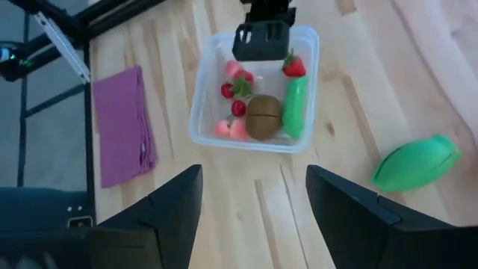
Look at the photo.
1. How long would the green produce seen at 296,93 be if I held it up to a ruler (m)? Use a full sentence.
Judging from the image, the green produce seen at 296,93 is about 0.08 metres long.
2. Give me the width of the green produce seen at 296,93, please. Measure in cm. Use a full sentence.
The width of the green produce seen at 296,93 is 3 centimetres.
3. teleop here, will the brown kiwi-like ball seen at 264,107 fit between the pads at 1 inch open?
no
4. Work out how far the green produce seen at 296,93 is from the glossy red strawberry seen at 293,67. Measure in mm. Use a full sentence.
The 3D distance between the green produce seen at 296,93 and the glossy red strawberry seen at 293,67 comes to 45 millimetres.
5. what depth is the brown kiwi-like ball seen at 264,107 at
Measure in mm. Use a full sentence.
The brown kiwi-like ball seen at 264,107 lies at roughly 343 millimetres from the camera.
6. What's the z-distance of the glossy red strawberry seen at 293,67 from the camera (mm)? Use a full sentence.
Measured from the camera, the glossy red strawberry seen at 293,67 is 358 millimetres away.
